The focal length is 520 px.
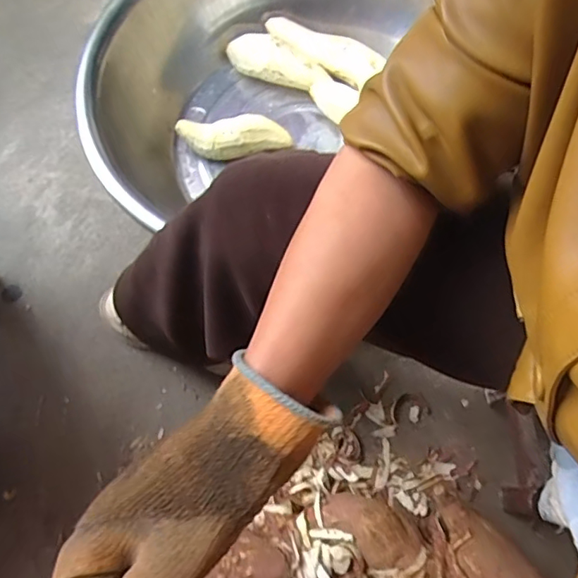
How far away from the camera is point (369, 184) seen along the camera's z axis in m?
0.310

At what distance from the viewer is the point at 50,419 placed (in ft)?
2.675

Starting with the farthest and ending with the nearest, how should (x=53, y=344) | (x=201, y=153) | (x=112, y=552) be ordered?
(x=201, y=153), (x=53, y=344), (x=112, y=552)

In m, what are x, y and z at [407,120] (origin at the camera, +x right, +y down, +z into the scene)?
(0.069, -0.097, 0.296)

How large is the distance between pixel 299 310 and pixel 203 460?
99 millimetres

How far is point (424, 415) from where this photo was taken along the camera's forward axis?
2.497ft

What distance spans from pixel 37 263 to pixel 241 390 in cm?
75.0

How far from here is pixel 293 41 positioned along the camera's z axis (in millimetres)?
970

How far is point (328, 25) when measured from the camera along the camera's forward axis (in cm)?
98.8

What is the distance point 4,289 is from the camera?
2.914 ft

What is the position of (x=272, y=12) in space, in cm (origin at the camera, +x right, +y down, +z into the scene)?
(-3.2, -53.9, 99.2)

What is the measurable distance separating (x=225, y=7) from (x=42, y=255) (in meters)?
0.546

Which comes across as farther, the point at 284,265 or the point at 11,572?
the point at 11,572

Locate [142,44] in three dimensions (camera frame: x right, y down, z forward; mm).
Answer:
(-292, -488, 1019)

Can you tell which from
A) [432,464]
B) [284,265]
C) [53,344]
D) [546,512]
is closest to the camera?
[284,265]

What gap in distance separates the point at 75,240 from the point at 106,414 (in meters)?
0.316

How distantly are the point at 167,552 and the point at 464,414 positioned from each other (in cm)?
60.1

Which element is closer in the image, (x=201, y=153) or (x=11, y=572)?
(x=11, y=572)

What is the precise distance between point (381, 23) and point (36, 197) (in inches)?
29.88

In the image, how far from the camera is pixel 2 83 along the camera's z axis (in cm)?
97.6

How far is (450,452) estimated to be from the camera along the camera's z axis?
2.488ft

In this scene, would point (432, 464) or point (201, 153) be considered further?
point (201, 153)

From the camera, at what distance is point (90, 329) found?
888 millimetres
